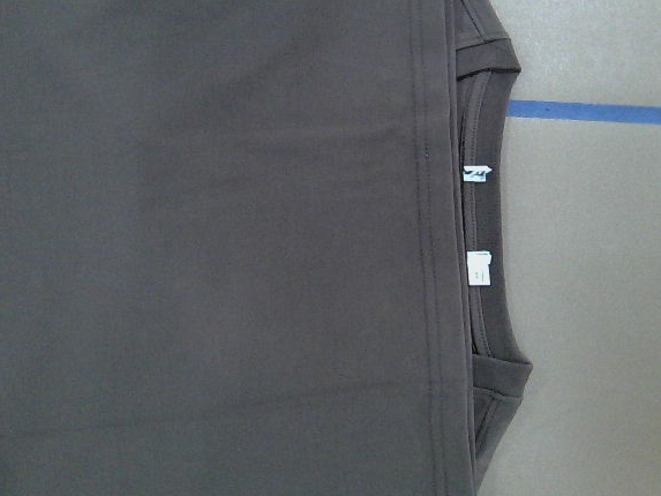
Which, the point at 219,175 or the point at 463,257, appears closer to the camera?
the point at 463,257

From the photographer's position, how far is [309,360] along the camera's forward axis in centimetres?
30.5

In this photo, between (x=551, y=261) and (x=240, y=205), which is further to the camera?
(x=240, y=205)

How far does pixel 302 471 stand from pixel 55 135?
252 millimetres

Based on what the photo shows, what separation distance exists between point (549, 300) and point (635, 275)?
48 millimetres

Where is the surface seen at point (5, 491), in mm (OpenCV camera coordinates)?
(-193, 145, 322)

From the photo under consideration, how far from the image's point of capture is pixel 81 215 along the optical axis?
0.330 metres

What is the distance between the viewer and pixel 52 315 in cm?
32.8

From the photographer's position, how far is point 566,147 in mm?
299

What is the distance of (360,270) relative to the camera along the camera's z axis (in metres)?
0.306

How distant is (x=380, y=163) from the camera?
1.013 feet

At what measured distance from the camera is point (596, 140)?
297 mm

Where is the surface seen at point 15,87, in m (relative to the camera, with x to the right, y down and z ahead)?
(-0.200, -0.103, 0.341)

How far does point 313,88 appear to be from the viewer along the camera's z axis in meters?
0.317

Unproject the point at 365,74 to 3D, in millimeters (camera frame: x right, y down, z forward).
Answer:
(20, -103, 314)

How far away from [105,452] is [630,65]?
14.83 inches

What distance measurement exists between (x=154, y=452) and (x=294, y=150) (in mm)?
194

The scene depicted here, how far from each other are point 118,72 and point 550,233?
0.278 m

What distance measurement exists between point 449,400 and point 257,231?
0.474 feet

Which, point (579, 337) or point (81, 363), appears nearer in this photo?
point (579, 337)

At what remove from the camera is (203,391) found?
0.312 m
